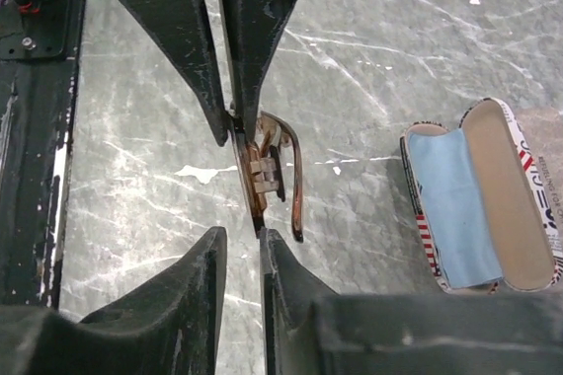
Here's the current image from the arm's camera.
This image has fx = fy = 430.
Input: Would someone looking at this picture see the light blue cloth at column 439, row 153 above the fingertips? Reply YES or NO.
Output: YES.
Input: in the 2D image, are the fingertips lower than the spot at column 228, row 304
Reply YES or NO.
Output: NO.
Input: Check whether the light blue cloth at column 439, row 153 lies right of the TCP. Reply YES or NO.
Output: YES
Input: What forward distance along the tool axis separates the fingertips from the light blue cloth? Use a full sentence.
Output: Depth-wise, along the approach, the light blue cloth lies in front of the fingers by 19.4 cm.
